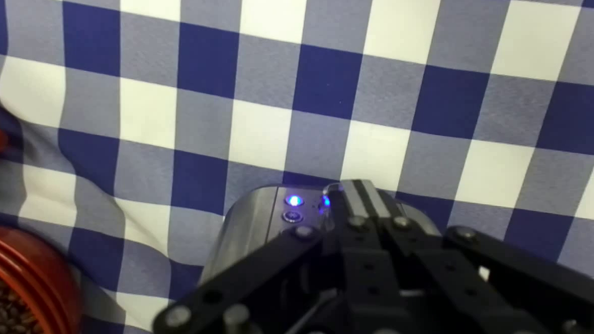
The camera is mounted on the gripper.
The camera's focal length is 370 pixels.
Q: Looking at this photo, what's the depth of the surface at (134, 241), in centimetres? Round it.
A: 29
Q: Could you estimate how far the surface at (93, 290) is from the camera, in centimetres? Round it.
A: 30
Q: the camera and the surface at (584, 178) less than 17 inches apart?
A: Yes
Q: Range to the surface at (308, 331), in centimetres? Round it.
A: 9
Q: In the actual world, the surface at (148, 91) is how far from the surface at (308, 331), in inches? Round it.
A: 9
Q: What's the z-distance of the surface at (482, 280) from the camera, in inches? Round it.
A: 4
